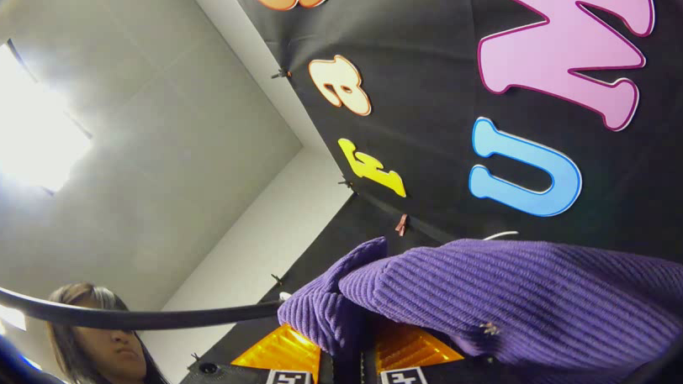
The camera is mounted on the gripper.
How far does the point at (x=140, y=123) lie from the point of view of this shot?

1422 millimetres.

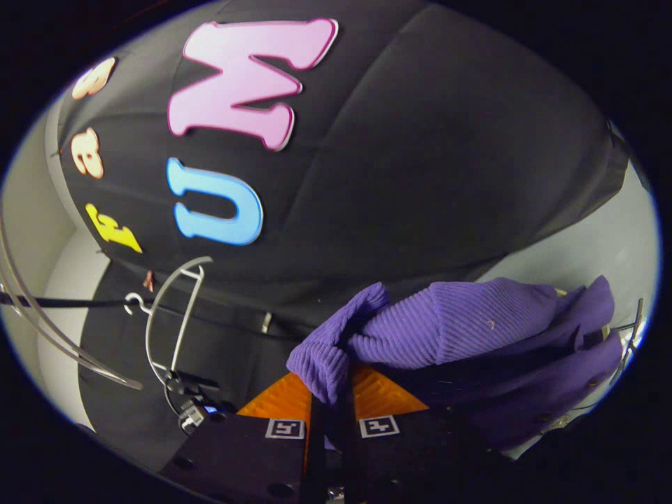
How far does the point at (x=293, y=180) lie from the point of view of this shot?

462 millimetres.

